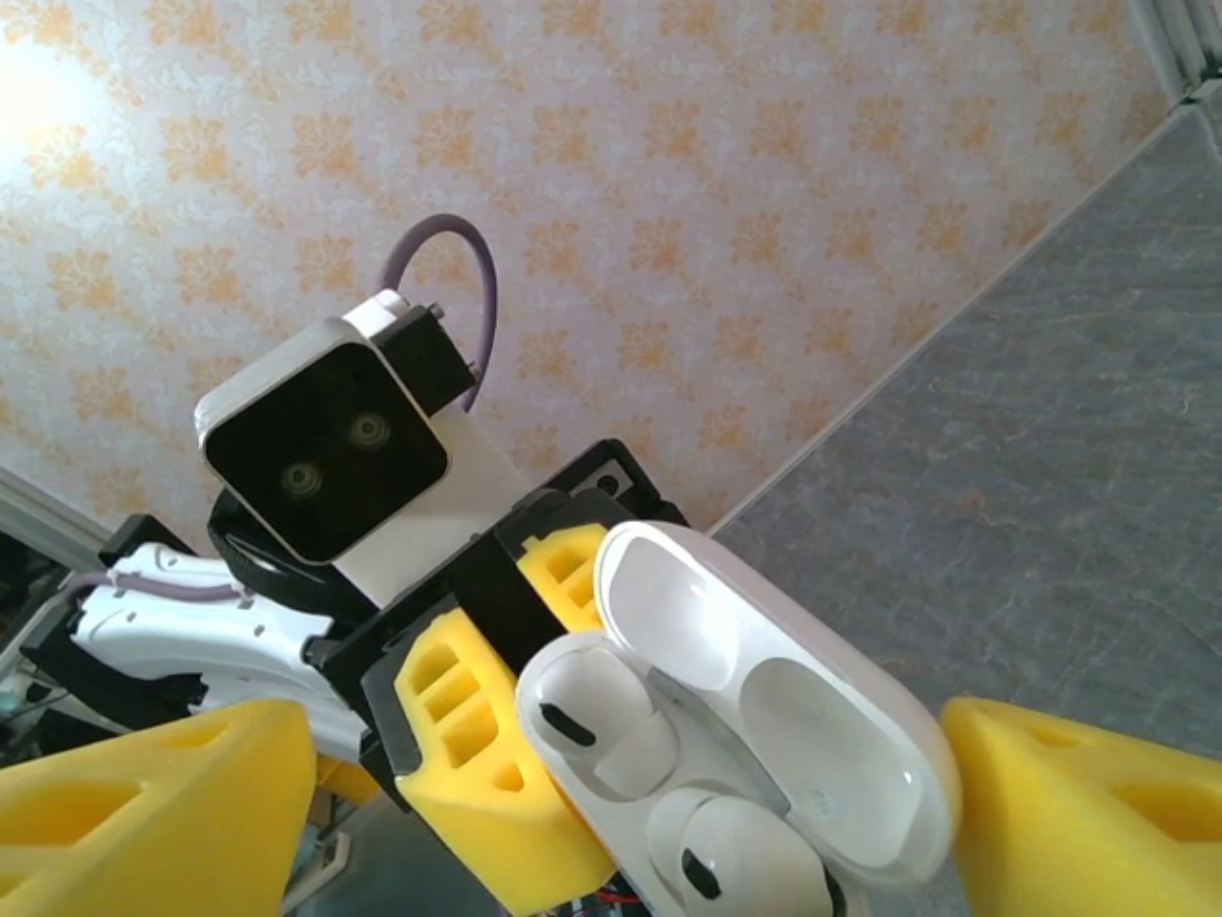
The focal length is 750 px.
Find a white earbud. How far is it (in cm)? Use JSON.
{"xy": [732, 858], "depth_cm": 8.3}
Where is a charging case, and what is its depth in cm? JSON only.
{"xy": [812, 734], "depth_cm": 9.2}
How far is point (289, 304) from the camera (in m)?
0.626
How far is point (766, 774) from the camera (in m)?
0.097
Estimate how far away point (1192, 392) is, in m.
0.463
